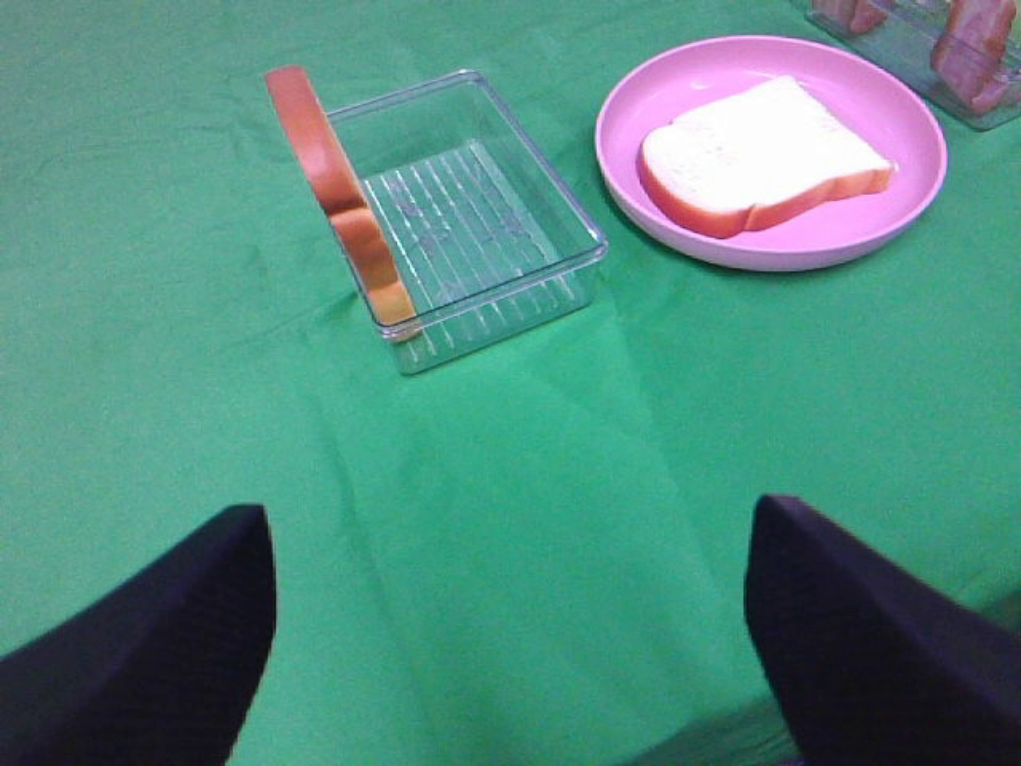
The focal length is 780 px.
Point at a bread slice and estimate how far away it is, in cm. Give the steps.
Location: (760, 155)
Edge pixels: (647, 192), (847, 128)
Size in the image = sqrt((847 - 647)^2 + (192 - 128)^2) = 210 px
True size: about 13.5 cm
Distance from the camera = focal length * true size / size in the image = 780 * 13.5 / 210 = 50.1 cm
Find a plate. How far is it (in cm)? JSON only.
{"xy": [699, 72], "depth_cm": 56.1}
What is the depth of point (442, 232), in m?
0.505
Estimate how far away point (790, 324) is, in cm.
44.1
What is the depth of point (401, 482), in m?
0.397
